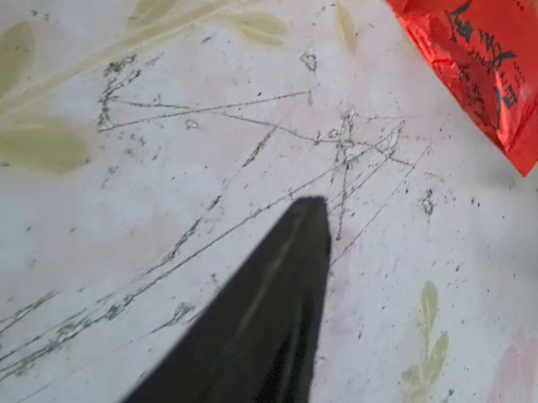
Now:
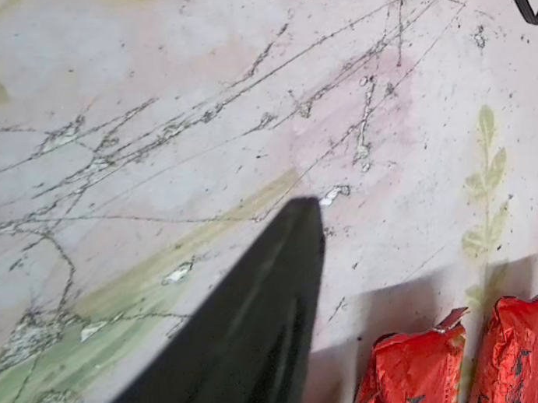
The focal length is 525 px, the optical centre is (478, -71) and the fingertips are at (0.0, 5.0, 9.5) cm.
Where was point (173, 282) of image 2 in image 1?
out of view
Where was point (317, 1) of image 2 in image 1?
[256, 168]
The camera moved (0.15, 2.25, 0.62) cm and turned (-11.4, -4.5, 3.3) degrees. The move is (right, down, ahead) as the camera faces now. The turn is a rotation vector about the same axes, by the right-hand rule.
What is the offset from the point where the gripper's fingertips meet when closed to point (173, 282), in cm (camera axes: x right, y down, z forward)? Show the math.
In image 1: out of view, so can't triangulate
Depth by eye: about 20.0 cm
Right of the camera: about -11.6 cm
Down from the camera: about 12.7 cm
From the fingertips = (right, down, depth) - fingertips = (-11.6, 12.7, 20.0) - (0.0, 5.0, 9.5) = (-11.6, 7.7, 10.5) cm
Would the fingertips close on that exact spot? no
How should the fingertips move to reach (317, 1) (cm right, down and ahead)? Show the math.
In image 1: (256, 168)
Lens distortion: small, but non-square pixels can throw off triangulation
Depth by eye: about 23.7 cm
Right of the camera: about -7.3 cm
Down from the camera: about 3.1 cm
From the fingertips = (right, down, depth) - fingertips = (-7.3, 3.1, 23.7) - (0.0, 5.0, 9.5) = (-7.3, -1.9, 14.2) cm
Would the fingertips close on that exact spot? no
